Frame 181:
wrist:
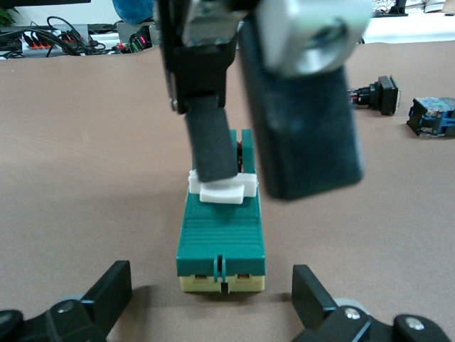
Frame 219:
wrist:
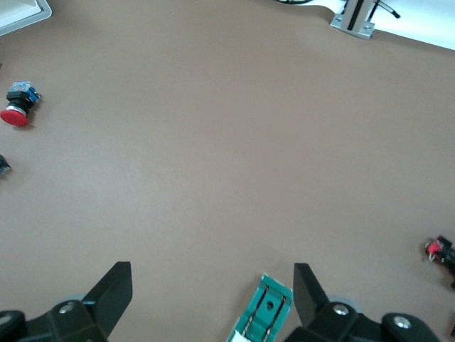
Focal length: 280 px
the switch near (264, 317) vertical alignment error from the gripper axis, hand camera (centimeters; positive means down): 10
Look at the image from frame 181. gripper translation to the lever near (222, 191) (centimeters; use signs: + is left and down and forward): -1, -5, -1
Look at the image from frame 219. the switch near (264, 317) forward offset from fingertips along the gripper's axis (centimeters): 12
